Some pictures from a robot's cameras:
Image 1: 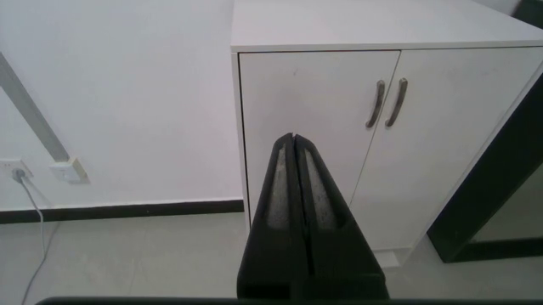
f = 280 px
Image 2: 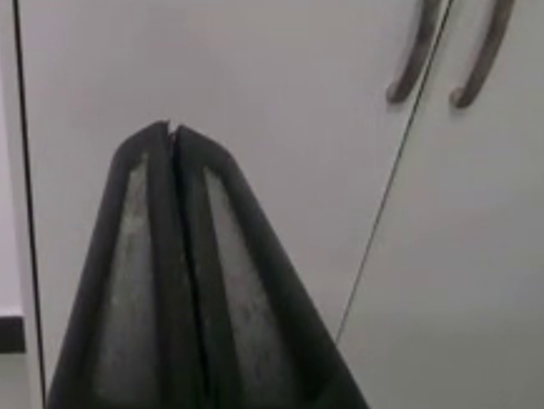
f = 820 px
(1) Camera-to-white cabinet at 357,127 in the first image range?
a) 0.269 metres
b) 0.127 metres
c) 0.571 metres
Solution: c) 0.571 metres
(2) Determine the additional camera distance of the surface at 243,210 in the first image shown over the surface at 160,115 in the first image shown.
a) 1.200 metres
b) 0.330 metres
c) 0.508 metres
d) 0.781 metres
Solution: b) 0.330 metres
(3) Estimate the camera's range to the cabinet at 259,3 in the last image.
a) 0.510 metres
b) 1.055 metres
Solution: a) 0.510 metres
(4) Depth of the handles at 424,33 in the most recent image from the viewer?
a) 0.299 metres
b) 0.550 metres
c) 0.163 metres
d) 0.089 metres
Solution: b) 0.550 metres
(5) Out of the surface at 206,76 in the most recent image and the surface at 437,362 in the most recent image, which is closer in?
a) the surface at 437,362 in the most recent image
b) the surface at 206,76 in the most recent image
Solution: b) the surface at 206,76 in the most recent image
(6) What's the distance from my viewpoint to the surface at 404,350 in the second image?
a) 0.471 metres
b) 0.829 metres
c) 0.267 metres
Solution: b) 0.829 metres
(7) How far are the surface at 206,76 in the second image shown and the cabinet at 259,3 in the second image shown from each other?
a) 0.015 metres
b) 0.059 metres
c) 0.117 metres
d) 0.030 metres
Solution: b) 0.059 metres
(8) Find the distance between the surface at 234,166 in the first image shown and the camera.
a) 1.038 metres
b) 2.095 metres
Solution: a) 1.038 metres
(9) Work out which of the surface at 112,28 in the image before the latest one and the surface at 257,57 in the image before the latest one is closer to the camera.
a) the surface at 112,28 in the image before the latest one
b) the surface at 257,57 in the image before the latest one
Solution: b) the surface at 257,57 in the image before the latest one
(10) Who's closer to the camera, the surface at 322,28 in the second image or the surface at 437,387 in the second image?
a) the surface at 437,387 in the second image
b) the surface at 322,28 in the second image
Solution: b) the surface at 322,28 in the second image
